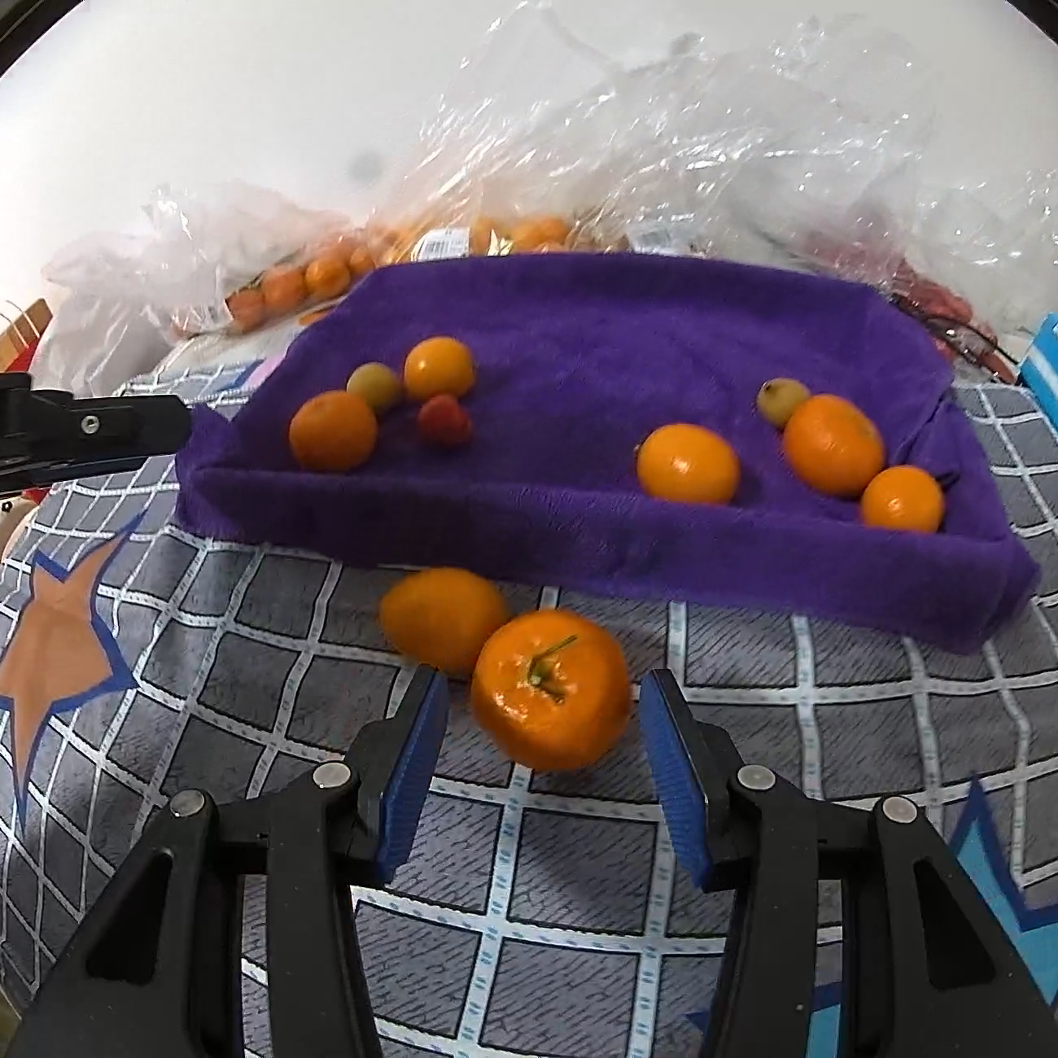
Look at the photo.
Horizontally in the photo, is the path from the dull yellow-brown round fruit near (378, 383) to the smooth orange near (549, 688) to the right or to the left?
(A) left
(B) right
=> B
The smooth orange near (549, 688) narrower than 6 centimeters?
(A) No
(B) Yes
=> B
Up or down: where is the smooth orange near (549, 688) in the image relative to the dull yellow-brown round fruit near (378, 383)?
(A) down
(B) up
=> A
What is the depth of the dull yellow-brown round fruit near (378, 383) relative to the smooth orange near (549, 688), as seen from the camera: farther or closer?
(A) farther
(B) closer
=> A
